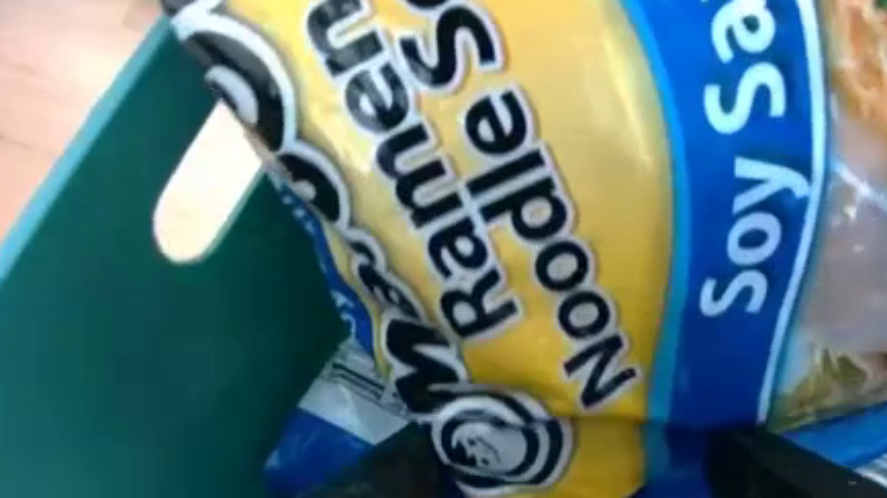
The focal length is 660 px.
(1) Is the teal plastic bin at <95, 386> to the gripper's left or to its right? Tell me briefly.
Solution: Pretty sure it's left.
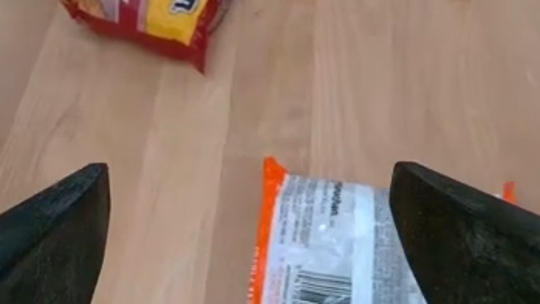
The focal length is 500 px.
(2) Is the orange-silver packet at <345, 289> to the gripper's left or to its right? Tell me briefly.
Solution: Pretty sure it's right.
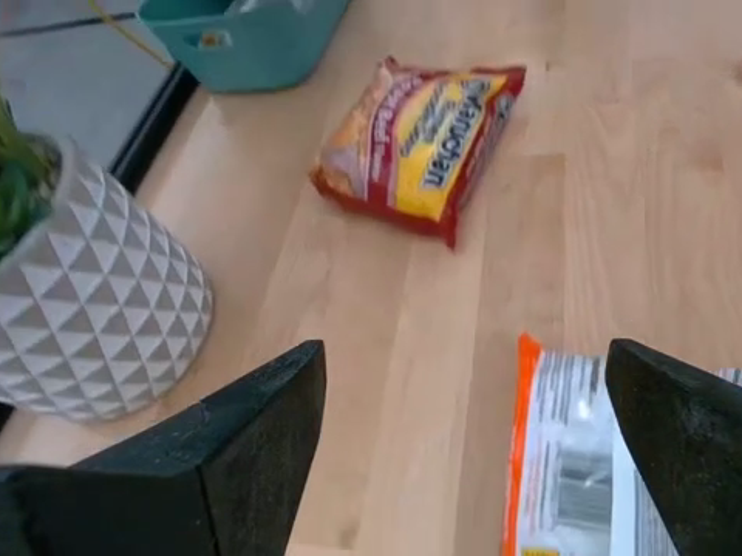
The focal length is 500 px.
(3) Is the potted green plant at <53, 294> to the gripper's left or to its right? Tell me briefly.
Solution: Pretty sure it's left.
